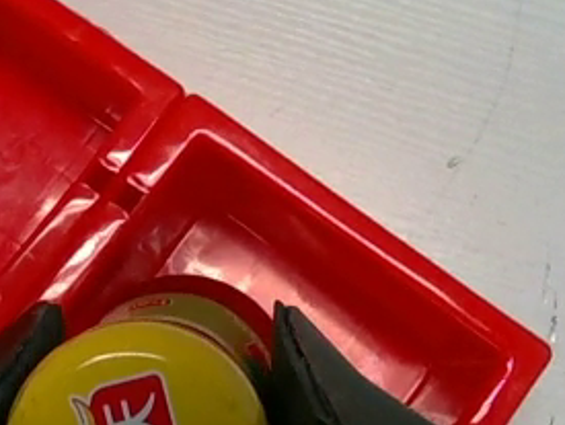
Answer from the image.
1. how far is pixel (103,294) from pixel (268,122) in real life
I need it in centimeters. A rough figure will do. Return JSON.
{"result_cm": 11}
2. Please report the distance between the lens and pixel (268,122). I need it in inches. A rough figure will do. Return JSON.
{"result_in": 12}
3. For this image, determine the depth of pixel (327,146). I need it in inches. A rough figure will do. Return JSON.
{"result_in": 12}
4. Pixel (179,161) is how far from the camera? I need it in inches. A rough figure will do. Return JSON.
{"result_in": 9}
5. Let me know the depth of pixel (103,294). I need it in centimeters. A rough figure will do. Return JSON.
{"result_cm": 22}
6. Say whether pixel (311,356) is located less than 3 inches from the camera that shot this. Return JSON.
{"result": false}
